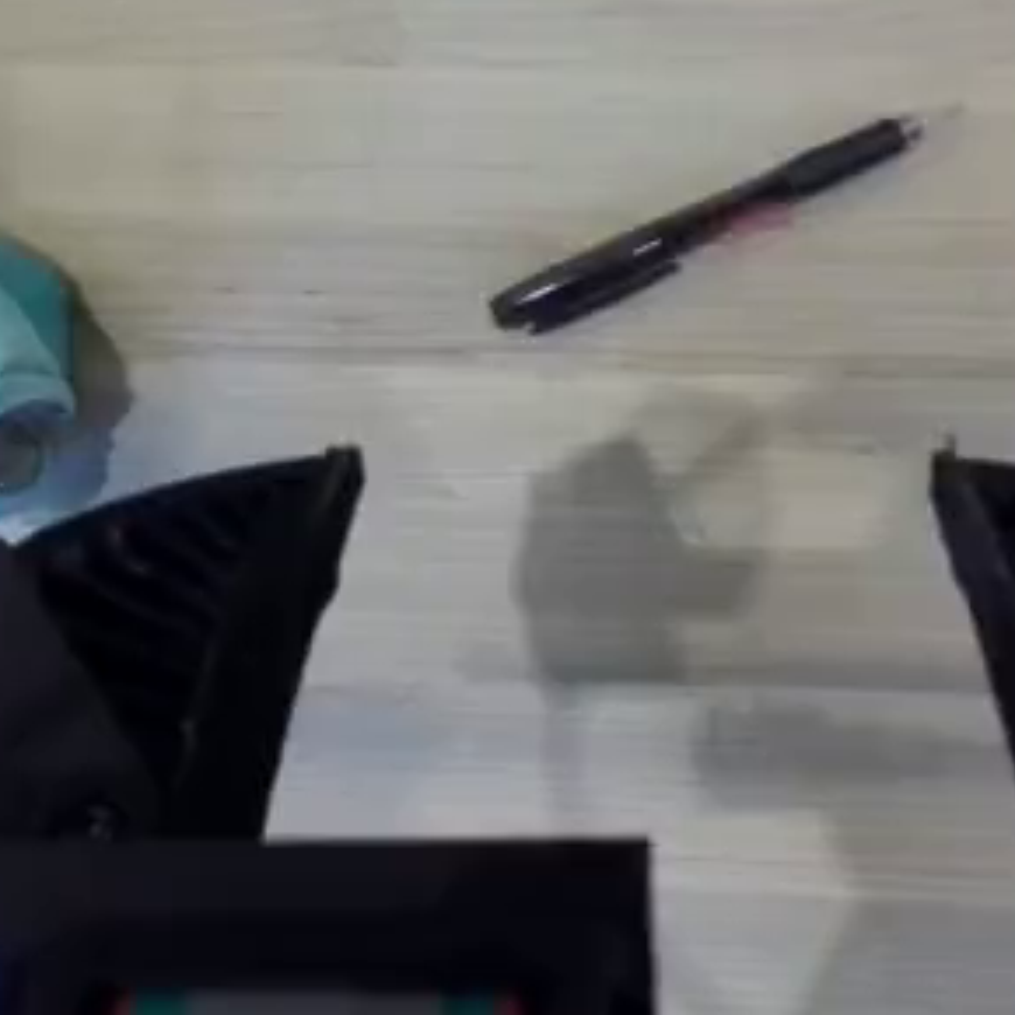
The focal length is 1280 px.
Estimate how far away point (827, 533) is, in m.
0.36
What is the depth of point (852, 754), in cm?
36.0
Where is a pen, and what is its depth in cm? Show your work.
Location: (624, 264)
Edges: (497, 324), (922, 126)
Apparent size = √((922 - 497)² + (324 - 126)²) = 469 px
Actual size ≈ 13.3 cm
Distance = focal length × actual size / apparent size = 1280 × 13.3 / 469 = 36.3 cm
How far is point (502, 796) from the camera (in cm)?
36.7
